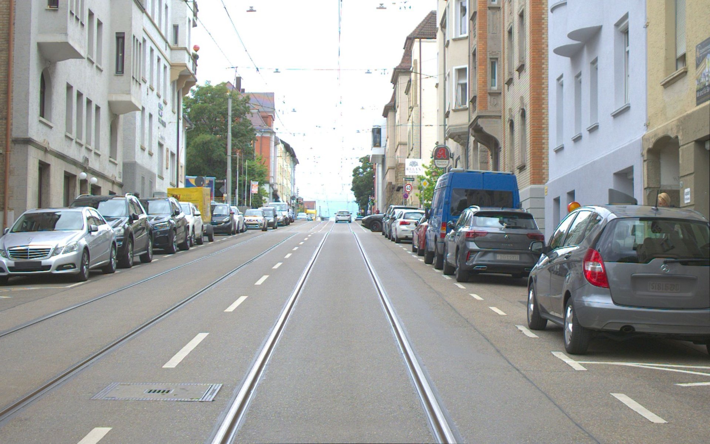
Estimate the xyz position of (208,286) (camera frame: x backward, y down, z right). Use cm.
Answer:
(-2281, 123, -259)

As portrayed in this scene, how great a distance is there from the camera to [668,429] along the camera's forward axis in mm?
9006

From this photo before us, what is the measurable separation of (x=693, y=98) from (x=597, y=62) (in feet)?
29.1

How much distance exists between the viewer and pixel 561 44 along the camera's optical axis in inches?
1404

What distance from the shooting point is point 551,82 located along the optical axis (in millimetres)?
38959

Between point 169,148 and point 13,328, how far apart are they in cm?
4857

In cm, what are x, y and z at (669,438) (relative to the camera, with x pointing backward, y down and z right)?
(-856, 148, 214)

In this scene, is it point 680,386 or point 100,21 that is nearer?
point 680,386

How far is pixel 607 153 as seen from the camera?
29.3 meters

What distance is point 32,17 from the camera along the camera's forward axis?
122 feet

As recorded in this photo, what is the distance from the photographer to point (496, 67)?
4642 cm

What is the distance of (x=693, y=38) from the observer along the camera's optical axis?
22.6 meters

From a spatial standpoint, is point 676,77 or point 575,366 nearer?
point 575,366

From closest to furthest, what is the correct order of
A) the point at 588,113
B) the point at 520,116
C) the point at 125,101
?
the point at 588,113, the point at 520,116, the point at 125,101

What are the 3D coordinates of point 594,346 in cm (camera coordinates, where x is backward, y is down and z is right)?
(-1302, 131, 249)

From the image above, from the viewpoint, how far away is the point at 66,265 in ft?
78.8

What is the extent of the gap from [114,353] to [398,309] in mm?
6870

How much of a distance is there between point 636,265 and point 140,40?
3947 cm

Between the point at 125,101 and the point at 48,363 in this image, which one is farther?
the point at 125,101

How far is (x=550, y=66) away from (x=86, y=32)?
14340mm

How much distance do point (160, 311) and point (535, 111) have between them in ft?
84.7

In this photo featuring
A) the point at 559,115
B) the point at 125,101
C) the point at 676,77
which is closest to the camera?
the point at 676,77

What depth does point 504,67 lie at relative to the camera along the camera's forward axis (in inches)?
1845
